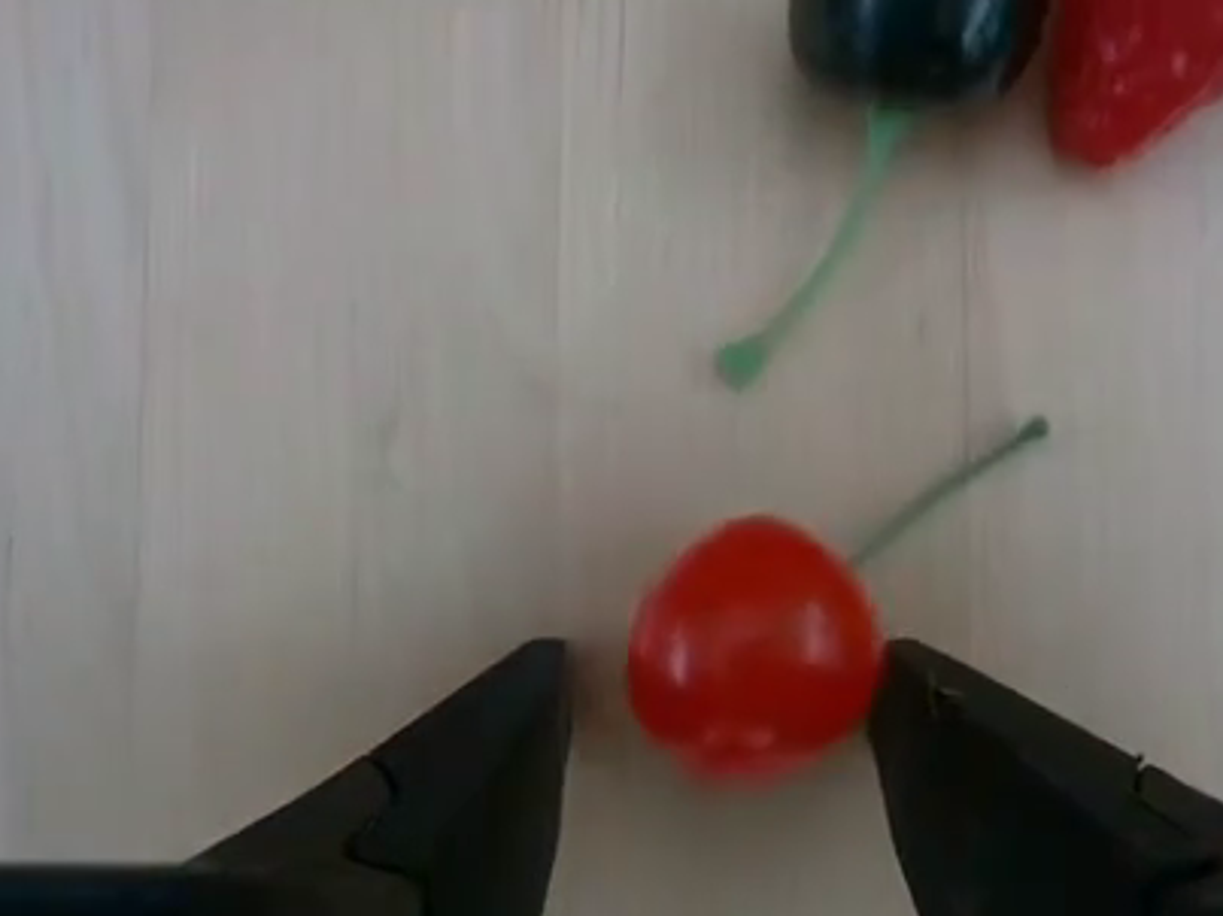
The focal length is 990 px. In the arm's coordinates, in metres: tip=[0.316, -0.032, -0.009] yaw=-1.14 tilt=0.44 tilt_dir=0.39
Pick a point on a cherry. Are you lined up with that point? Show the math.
Cherry: at (754, 641)
Going straight down, the gripper lands at: (728, 689)
Error right in the image: about 0.002 m
Error up in the image: about 0.006 m
Image right, in the arm's axes = (cos(yaw), sin(yaw)) = (cos(-1.14), sin(-1.14)) = (0.418, -0.909)
Image up, in the arm's axes = (-sin(yaw), cos(yaw)) = (0.909, 0.418)
Move = error right * image right + error up * image up = 0.002 * (0.418, -0.909) + 0.006 * (0.909, 0.418) = (0.006, 0.001) m
New position = tip + move = (0.316, -0.032) + (0.006, 0.001) = (0.322, -0.031) m
Distance to move = sqrt(0.006^2 + 0.001^2) = 0.006 m
Lined up (within 0.02 m)? 0.006 < 0.02, so yes
